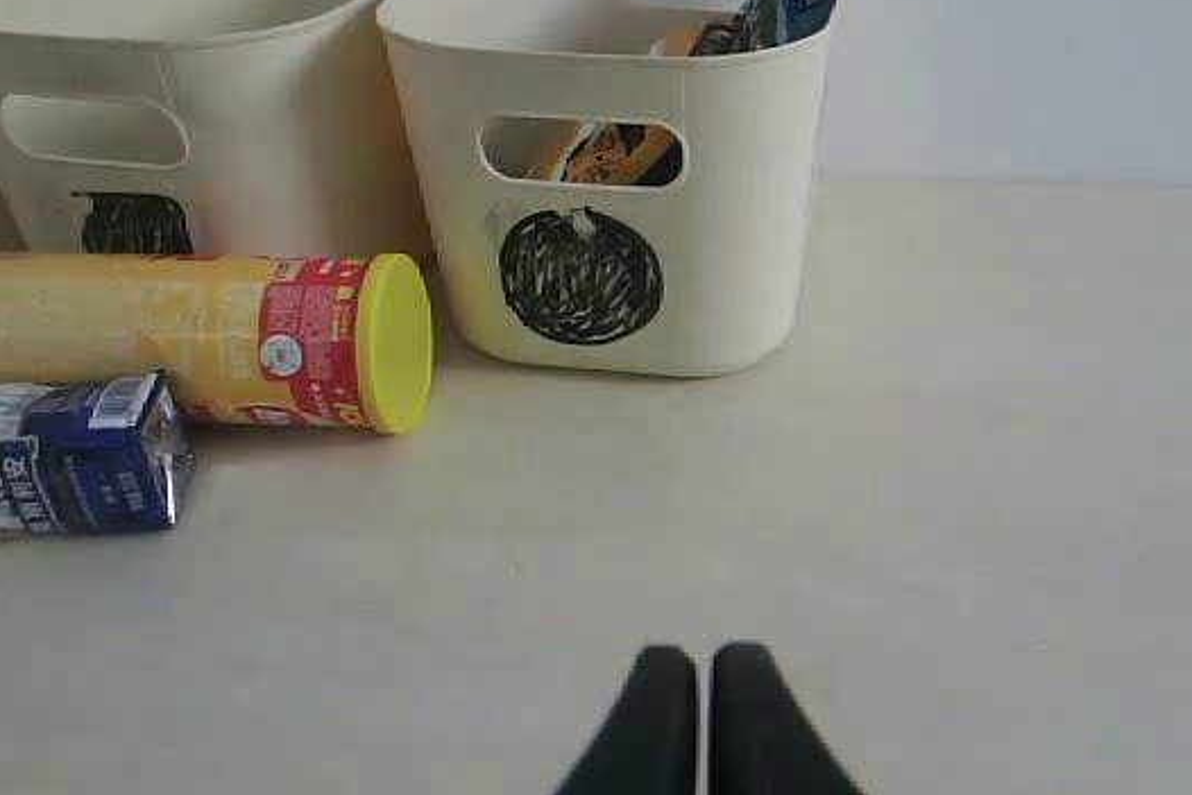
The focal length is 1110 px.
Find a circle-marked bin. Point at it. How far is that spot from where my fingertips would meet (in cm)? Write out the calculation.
Where the fingertips would meet: pixel (711, 719), depth ≈ 12.0 cm
Circle-marked bin: pixel (522, 28), depth ≈ 58.7 cm
Forward = object depth − fingertip depth = 58.7 − 12.0 = 46.7 cm
Right of the fingertips ≈ -10.1 cm
Down from the fingertips ≈ -23.9 cm
Straight-line distance = √(forward² + right² + down²) = √(46.7² + (-10.1)² + (-23.9)²) = 53.4 cm
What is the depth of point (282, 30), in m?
0.424
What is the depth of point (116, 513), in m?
0.392
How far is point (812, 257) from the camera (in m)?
0.581
